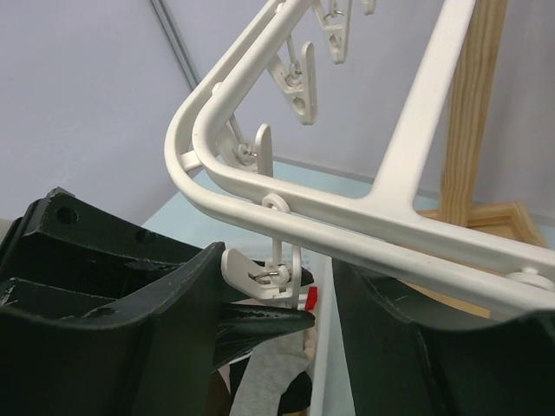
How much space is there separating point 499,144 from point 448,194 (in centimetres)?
13.2

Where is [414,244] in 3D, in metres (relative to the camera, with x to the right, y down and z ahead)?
(0.040, 0.011, 0.102)

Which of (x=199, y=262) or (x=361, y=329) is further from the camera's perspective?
(x=199, y=262)

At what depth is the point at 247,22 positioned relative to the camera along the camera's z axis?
71.3 centimetres

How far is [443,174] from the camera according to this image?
0.538 meters

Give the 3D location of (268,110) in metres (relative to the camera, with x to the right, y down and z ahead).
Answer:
(-0.033, -0.253, 0.866)

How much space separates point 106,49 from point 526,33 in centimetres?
79.2

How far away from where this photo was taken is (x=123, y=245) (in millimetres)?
151

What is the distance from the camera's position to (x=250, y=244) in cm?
62.9

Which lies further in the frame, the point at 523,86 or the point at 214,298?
the point at 523,86

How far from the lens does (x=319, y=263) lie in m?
0.587

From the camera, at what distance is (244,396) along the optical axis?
46.9 centimetres

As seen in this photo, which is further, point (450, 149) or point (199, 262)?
point (450, 149)

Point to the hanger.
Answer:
(347,221)

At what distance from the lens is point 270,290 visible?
0.153 m

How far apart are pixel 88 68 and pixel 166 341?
2.767 feet

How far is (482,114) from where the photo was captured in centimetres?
45.2

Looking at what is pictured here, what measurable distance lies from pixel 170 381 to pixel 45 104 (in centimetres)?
81.0
